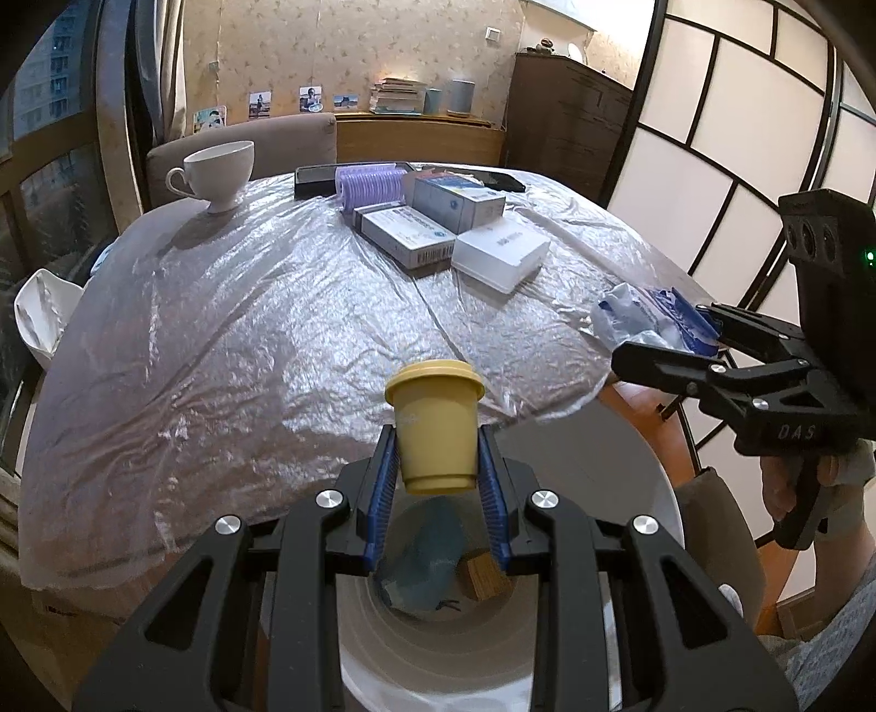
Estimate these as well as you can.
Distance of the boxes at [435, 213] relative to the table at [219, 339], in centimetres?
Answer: ~20 centimetres
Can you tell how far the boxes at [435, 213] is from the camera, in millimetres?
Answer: ~277 millimetres
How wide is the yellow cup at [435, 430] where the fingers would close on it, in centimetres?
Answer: ~3 centimetres
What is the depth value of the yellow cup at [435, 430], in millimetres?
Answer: ~99 millimetres
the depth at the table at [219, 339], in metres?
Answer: ~0.17 metres
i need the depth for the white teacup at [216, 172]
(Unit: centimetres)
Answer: ~25 centimetres
